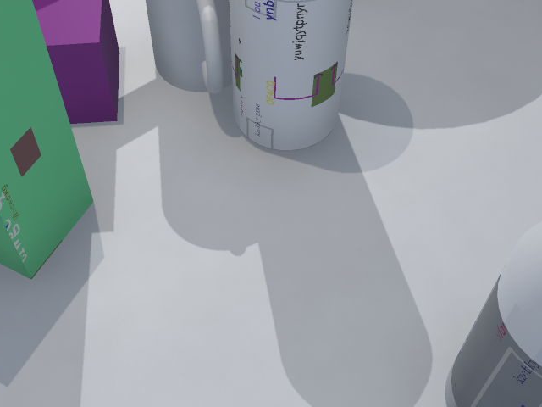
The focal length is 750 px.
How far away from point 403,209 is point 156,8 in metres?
0.188

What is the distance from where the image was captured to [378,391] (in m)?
0.373

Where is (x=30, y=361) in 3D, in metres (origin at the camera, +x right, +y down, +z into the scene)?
(-0.123, 0.081, 0.378)

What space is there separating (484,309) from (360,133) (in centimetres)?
18.3

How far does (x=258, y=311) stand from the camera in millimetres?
397

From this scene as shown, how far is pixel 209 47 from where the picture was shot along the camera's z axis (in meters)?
0.415

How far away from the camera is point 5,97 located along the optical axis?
0.324 m

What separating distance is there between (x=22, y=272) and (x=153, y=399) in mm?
104

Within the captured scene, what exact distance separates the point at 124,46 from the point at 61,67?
89mm

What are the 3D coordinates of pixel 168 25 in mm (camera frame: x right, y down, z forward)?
(-61, -107, 448)

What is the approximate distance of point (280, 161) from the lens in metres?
0.456

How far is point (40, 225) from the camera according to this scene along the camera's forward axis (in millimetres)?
391

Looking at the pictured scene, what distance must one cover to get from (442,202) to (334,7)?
13.5cm

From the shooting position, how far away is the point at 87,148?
18.10 inches

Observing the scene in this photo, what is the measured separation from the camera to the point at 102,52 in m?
0.430

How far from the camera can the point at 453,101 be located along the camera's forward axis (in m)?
0.486

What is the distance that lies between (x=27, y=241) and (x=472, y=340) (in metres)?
0.226

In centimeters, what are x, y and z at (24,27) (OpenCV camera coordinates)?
(-10.6, -7.6, 31.7)
